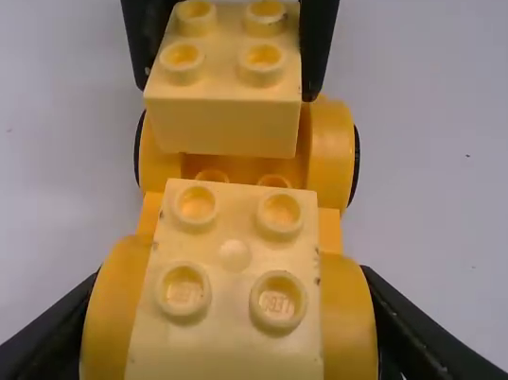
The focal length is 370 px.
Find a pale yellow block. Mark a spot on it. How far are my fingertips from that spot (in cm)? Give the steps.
Where the fingertips would meet: pixel (228, 290), depth ≈ 9.5 cm
Pale yellow block: pixel (228, 308), depth ≈ 6.3 cm
Forward = object depth − fingertip depth = 6.3 − 9.5 = -3.2 cm
Right of the fingertips ≈ 0.0 cm
Down from the fingertips ≈ -0.9 cm
Distance = √(forward² + right² + down²) = √((-3.2)² + 0.0² + (-0.9)²) = 3.3 cm
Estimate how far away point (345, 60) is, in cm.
15.9
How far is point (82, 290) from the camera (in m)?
0.08
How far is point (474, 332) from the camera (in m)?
0.10
